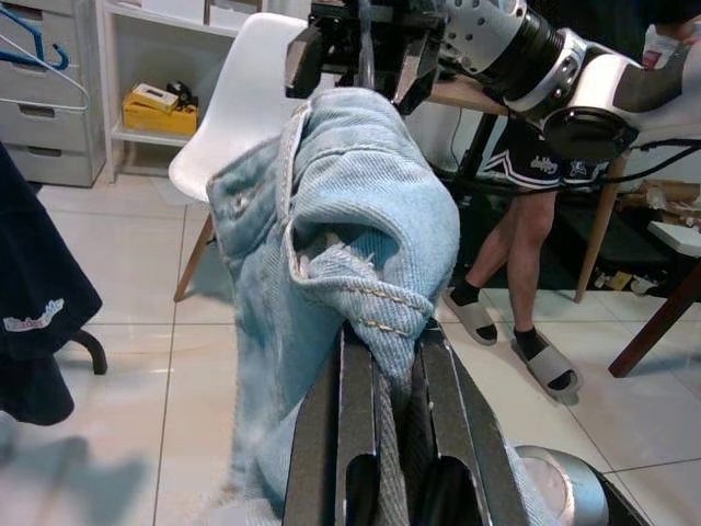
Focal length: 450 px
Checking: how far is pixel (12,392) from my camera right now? approx. 729 millimetres
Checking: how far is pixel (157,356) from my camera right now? approx. 1055 millimetres
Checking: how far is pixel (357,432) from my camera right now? approx. 67 millimetres
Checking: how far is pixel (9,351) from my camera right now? approx. 680 millimetres
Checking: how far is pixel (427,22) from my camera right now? approx. 248 millimetres
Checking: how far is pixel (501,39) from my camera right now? approx. 315 millimetres
